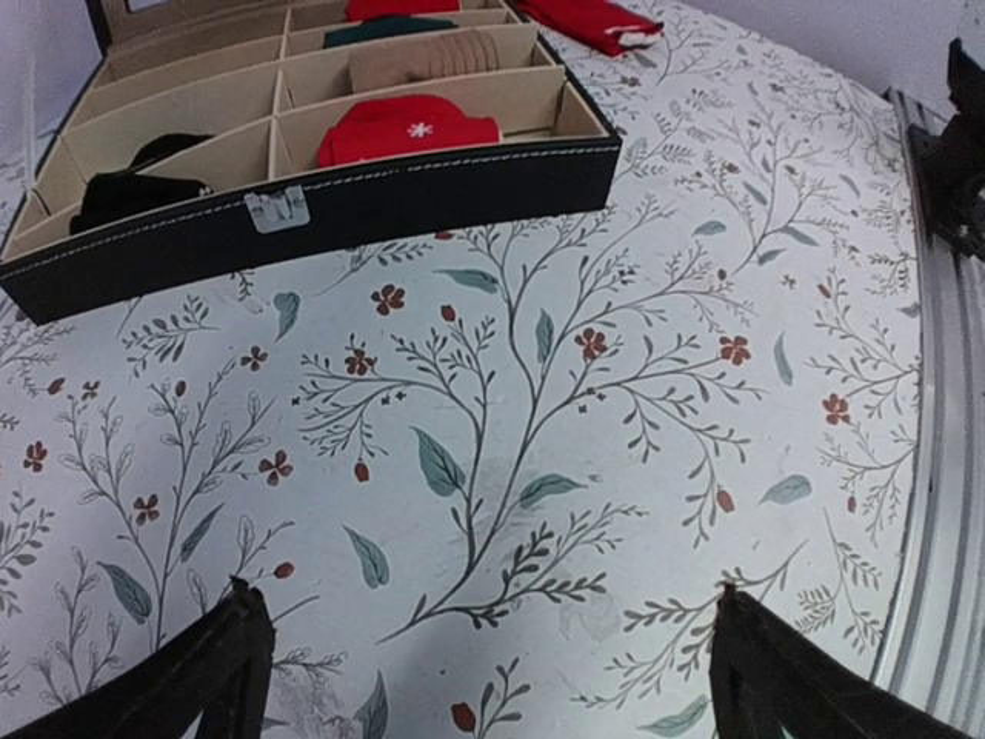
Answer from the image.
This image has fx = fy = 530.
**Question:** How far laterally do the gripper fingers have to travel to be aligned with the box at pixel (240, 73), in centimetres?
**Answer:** left: 15.2cm

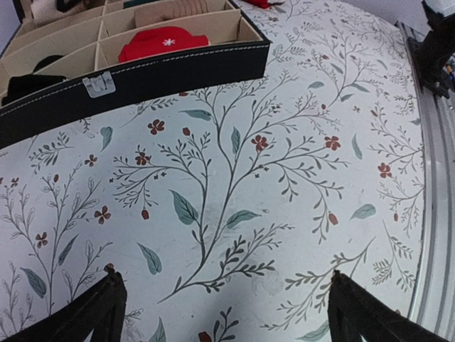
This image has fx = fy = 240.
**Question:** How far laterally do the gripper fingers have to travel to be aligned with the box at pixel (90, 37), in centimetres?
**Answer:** left: 17.2cm

